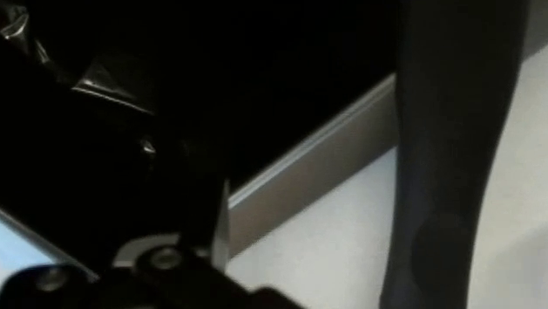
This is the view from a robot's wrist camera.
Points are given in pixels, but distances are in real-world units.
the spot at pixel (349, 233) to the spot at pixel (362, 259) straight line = 12 millimeters
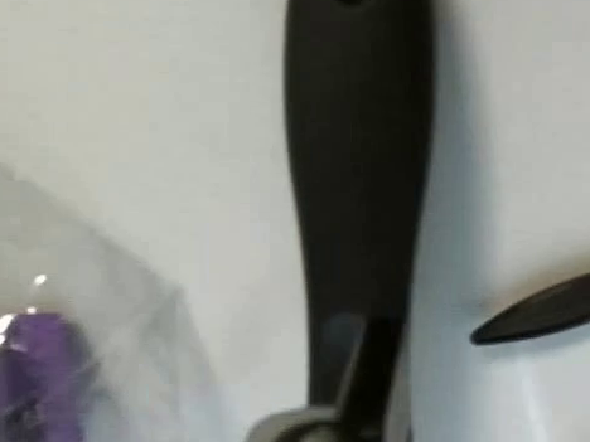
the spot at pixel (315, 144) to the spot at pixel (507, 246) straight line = 54 millimeters
